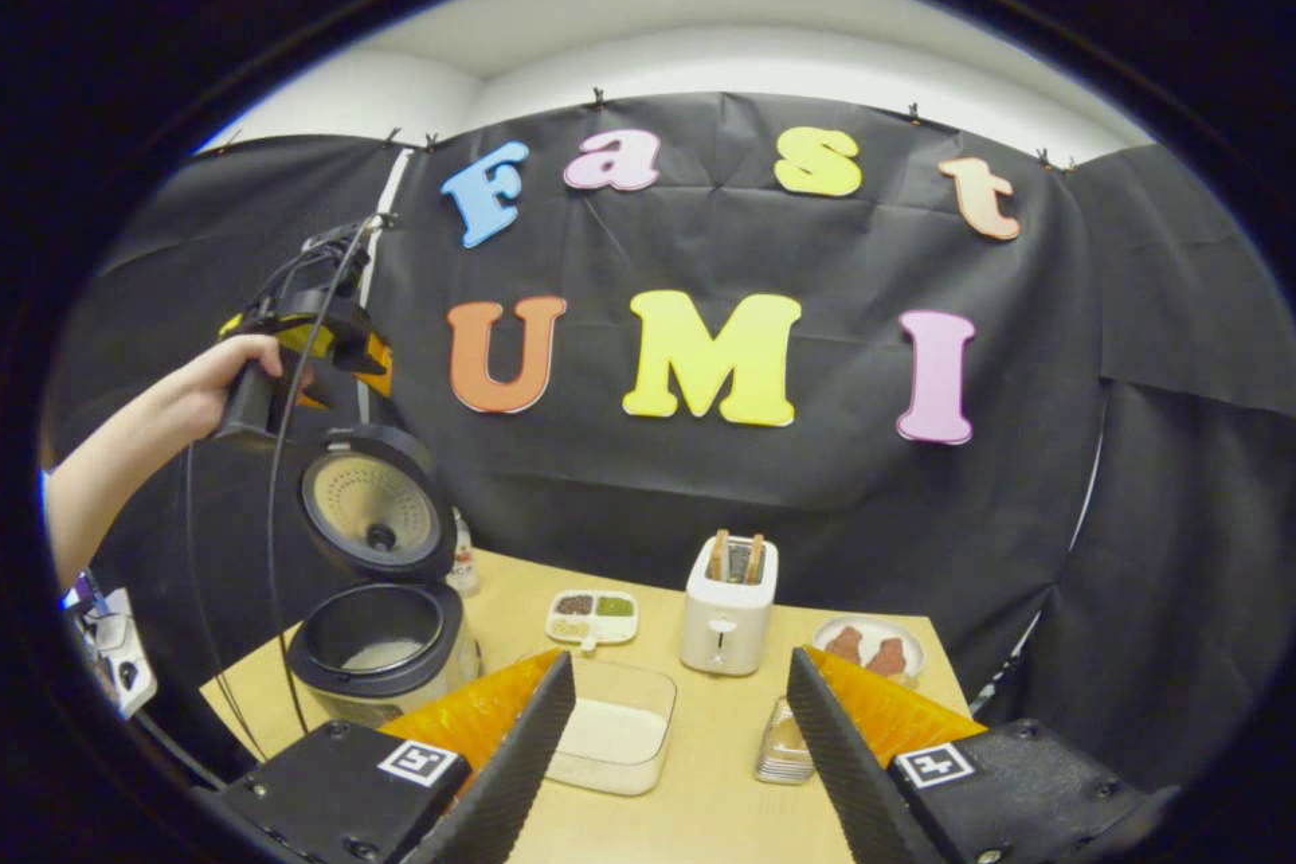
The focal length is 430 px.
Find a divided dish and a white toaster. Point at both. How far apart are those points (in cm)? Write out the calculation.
Divided dish: at (592, 616), depth ~ 72.7 cm
White toaster: at (727, 602), depth ~ 55.7 cm
Gap across the image ~ 23.2 cm
Depth gap = 72.7 - 55.7 = 17.0 cm
Straight-line distance = sqrt(gap across the image**2 + depth gap**2) = sqrt(23.2**2 + 17.0**2) = 28.8 cm
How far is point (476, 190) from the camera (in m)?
0.738
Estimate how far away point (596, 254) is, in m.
0.811
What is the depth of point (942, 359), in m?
0.725
